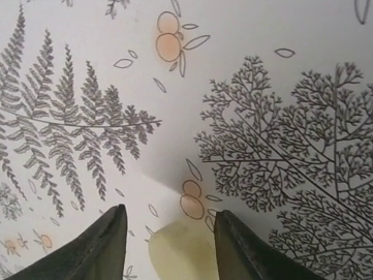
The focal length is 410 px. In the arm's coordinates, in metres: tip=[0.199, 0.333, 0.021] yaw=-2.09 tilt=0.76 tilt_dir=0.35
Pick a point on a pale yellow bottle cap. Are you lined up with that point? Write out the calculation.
Pale yellow bottle cap: pixel (184, 257)
Spot straight below the gripper: (188, 204)
Error right in the image ≈ 0.007 m
Error up in the image ≈ -0.014 m
Image right, in the arm's axes = (cos(yaw), sin(yaw)) = (cos(-2.09), sin(-2.09)) = (-0.496, -0.868)
Image up, in the arm's axes = (-sin(yaw), cos(yaw)) = (0.868, -0.496)
Move = error right × image right + error up × image up = 0.007 × (-0.496, -0.868) + (-0.014) × (0.868, -0.496) = (-0.016, 0.001) m
Target = tip + move = (0.199, 0.333) + (-0.016, 0.001) = (0.183, 0.334) m
Length of the move = √((-0.016)² + 0.001²) = 0.016 m
Lined up (within 0.02 m)? 0.016 < 0.02, so yes
